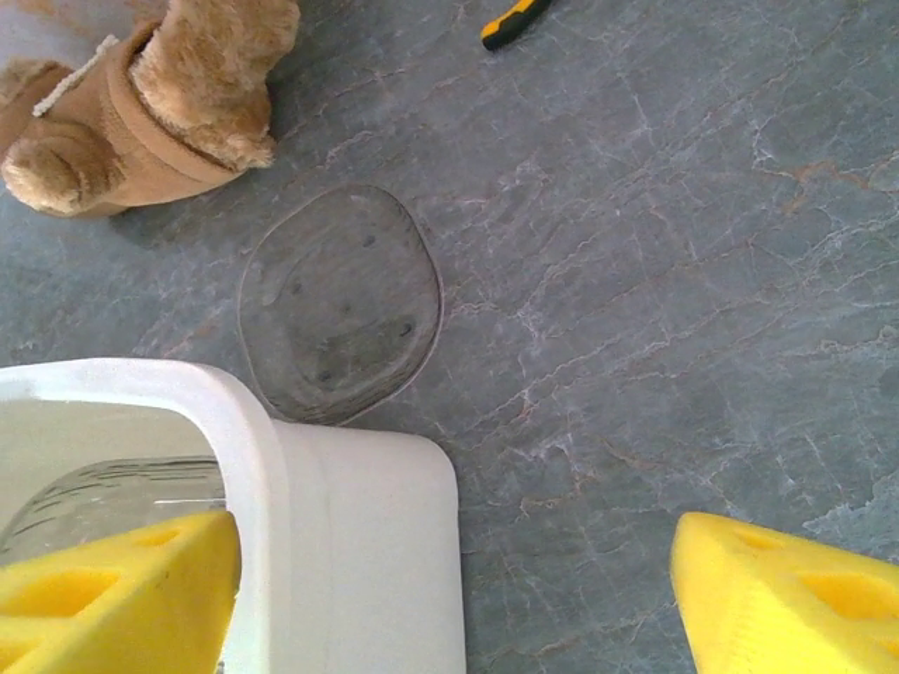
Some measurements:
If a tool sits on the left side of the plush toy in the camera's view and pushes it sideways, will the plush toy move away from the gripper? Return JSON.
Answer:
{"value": "no"}
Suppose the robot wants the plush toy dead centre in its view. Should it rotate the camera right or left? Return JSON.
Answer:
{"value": "left"}
